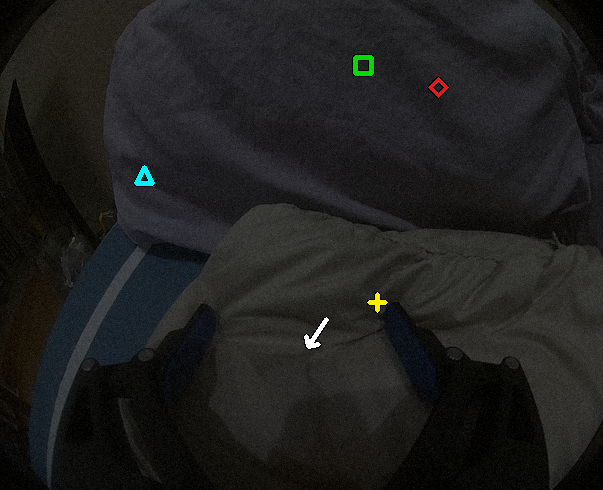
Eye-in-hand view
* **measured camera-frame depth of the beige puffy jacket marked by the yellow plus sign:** 4.5 inches.
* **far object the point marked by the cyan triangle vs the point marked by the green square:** The point marked by the cyan triangle.
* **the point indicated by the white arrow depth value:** 4.4 inches.
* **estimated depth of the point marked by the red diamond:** 3.8 inches.
